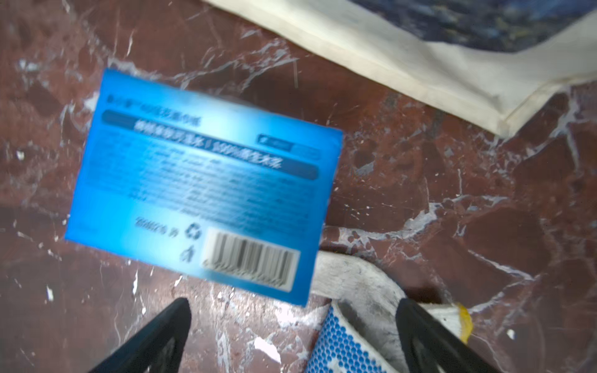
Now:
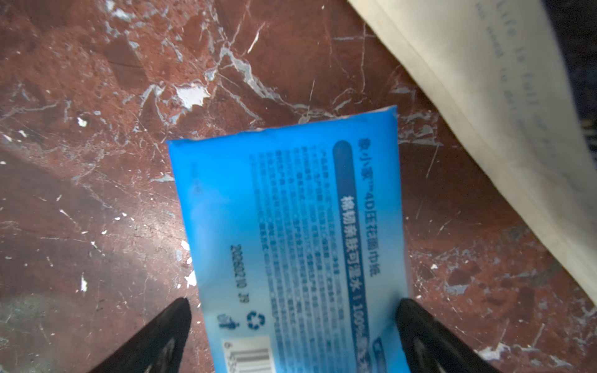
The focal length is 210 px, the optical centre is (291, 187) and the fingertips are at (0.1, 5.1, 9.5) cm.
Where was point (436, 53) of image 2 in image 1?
out of view
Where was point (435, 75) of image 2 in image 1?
[261, 10]
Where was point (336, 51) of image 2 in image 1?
[190, 27]
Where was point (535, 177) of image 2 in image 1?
[374, 50]
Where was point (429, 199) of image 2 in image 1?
[307, 103]
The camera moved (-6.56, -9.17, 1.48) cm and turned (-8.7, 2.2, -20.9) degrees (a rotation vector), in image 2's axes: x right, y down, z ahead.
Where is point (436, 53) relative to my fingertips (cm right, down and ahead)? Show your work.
Match in image 1: out of view, so can't triangulate
Depth ≈ 12.1 cm
Right of the camera ≈ 8.4 cm
Down from the camera ≈ -7.2 cm
From the fingertips = (right, down, depth) − fingertips = (8.4, -7.2, 12.1) − (0.1, 5.1, 9.5) = (8.3, -12.3, 2.6) cm
Would the fingertips close on that exact spot? no
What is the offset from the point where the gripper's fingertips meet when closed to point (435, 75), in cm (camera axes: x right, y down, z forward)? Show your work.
Match in image 1: (261, 10)
Lens distortion: small
Corrected for the turn = (261, 10) rotated by (8.7, -2.2, 20.9) degrees = (330, -53)
Shift in y = -53 − 75 = -128 px
Pixels from centre = -53 − 187 = -240 px
Depth = (focal length × move down − pixels from centre × move ahead) / shift = (210 × (-9.17) − (-240) × 1.48) / (-128) = (-1925.7 − (-355.2)) / (-128) = -1570.5 / (-128) = 12.3 cm
Right of the camera ≈ 8.5 cm
Down from the camera ≈ -6.1 cm
From the fingertips = (right, down, depth) − fingertips = (8.5, -6.1, 12.3) − (0.1, 5.1, 9.5) = (8.4, -11.2, 2.8) cm
Would the fingertips close on that exact spot? no
